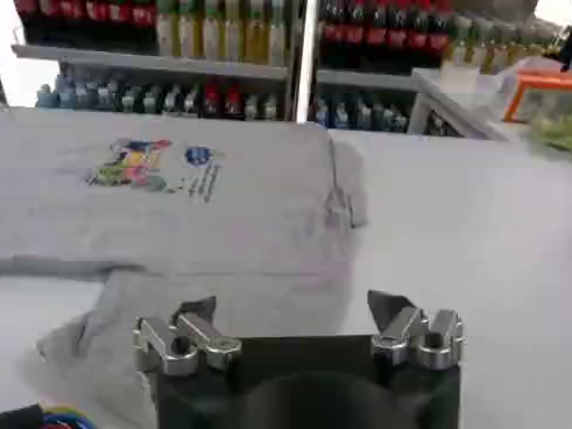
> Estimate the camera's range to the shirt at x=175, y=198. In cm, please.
around 42.0 cm
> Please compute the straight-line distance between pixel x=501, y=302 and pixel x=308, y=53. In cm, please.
around 101.5 cm
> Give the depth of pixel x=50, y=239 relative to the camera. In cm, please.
around 34.3 cm
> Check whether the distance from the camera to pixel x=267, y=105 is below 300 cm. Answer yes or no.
yes
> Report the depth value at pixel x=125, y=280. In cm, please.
around 31.0 cm
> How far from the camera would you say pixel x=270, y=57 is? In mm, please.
around 1290 mm
